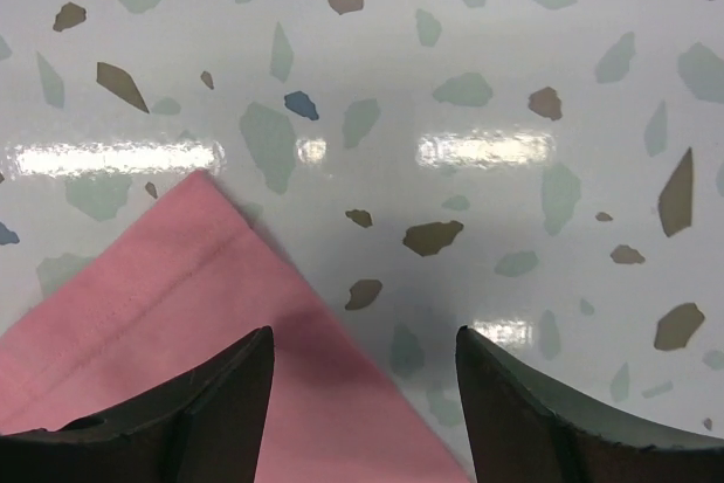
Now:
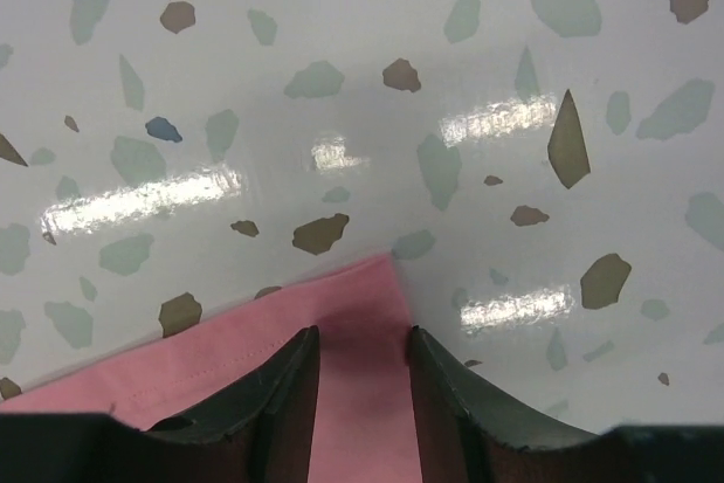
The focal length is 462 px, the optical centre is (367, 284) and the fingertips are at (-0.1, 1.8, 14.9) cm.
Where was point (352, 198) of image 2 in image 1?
[471, 208]
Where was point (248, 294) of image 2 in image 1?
[345, 283]
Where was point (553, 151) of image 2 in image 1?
[664, 200]
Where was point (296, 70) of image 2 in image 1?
[449, 76]
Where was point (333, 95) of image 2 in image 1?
[479, 107]
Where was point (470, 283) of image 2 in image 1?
[560, 308]
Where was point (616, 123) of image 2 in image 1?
out of view
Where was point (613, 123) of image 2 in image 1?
[721, 185]
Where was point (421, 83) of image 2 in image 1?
[562, 114]
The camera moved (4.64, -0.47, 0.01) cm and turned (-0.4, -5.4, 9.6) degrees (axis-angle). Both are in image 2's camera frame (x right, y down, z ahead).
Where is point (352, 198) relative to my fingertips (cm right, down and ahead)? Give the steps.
Match in image 1: (471, 208)
Lens distortion: small
Without the rotation = (471, 208) rotated by (0.4, 5.4, -9.6) degrees = (503, 182)
Shift in x = 503 − 352 = 151 px
Pixels from centre = 503 − 367 = 136 px
Depth = (focal length × move right − pixels from centre × move ahead) ÷ shift = (462 × 4.64 − 136 × 0.01) ÷ 151 = (2143.68 − 1.36) ÷ 151 = 2142.32 ÷ 151 = 14.2 cm
Right of the camera = (x − centre x) × depth ÷ focal length = (352 − 367) × 14.2 ÷ 462 = -0.5 cm
Down from the camera = (y − centre y) × depth ÷ focal length = (198 − 284) × 14.2 ÷ 462 = -2.6 cm
From the fingertips = (right, down, depth) − fingertips = (-0.5, -2.6, 14.2) − (-0.1, 1.8, 14.9) = (-0.4, -4.4, -0.7) cm
If I closed now, would that point be between the fingertips? no
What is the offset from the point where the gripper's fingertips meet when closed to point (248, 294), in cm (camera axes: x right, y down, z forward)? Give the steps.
Match in image 1: (345, 283)
Lens distortion: small
Without the rotation = (345, 283) rotated by (0.4, 5.4, -9.6) degrees = (388, 280)
Shift in x = 388 − 248 = 140 px
Pixels from centre = 388 − 367 = 21 px
Depth = (focal length × move right − pixels from centre × move ahead) ÷ shift = (462 × 4.64 − 21 × 0.01) ÷ 140 = (2143.68 − 0.21) ÷ 140 = 2143.47 ÷ 140 = 15.3 cm
Right of the camera = (x − centre x) × depth ÷ focal length = (248 − 367) × 15.3 ÷ 462 = -3.9 cm
Down from the camera = (y − centre y) × depth ÷ focal length = (294 − 284) × 15.3 ÷ 462 = 0.3 cm
From the fingertips = (right, down, depth) − fingertips = (-3.9, 0.3, 15.3) − (-0.1, 1.8, 14.9) = (-3.8, -1.5, 0.4) cm
If I closed now, would that point be between the fingertips? maybe
